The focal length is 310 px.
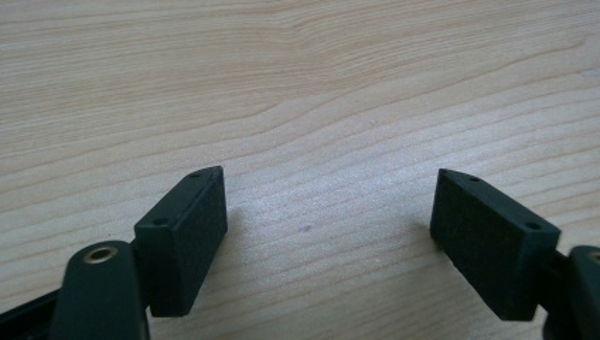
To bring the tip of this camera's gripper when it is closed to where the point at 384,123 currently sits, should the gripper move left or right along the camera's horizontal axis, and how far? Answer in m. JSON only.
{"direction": "right", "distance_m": 0.027}

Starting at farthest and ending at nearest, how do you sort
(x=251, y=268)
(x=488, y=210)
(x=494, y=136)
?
(x=494, y=136) > (x=251, y=268) > (x=488, y=210)

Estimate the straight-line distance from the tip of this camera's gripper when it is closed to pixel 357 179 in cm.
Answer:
1.8

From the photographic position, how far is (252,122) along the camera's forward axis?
13.5 centimetres

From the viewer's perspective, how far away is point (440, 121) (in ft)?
0.45

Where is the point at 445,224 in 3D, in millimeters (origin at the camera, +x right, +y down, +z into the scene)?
(42, 16, 90)

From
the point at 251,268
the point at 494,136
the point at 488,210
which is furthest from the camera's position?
the point at 494,136

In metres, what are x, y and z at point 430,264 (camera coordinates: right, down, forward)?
(0.047, 0.034, 0.110)

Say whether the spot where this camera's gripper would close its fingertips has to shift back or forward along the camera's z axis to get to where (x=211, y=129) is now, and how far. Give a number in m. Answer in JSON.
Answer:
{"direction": "forward", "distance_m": 0.020}

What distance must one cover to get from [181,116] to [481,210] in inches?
4.69

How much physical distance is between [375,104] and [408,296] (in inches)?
3.20

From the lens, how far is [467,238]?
0.263ft

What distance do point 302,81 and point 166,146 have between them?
67 mm

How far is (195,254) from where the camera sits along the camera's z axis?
7.3 centimetres

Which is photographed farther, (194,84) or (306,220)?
(194,84)

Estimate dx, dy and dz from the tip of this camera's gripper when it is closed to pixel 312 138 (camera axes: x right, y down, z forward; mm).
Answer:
(-5, -21, 18)

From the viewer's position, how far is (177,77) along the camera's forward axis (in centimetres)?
14.5

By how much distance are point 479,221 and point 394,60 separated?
0.332 ft

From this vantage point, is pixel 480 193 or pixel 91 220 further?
pixel 91 220

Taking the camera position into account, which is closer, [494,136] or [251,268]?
[251,268]

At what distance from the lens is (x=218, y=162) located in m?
0.13

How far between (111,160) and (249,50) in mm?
82

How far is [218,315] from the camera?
102 mm

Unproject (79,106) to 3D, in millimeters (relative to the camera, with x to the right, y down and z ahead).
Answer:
(-99, -29, 137)

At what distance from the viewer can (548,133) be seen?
13.3cm

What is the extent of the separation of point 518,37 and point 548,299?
0.15m

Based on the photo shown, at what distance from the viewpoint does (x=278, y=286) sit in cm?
10.6
